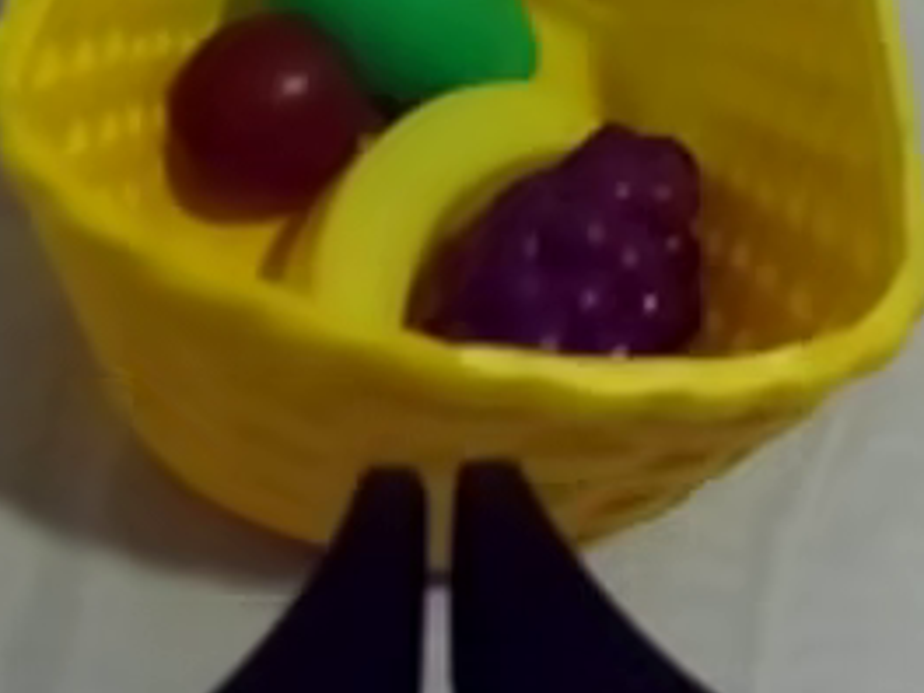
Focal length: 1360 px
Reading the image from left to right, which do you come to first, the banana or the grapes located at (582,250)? the banana
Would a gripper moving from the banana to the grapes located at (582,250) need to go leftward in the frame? no
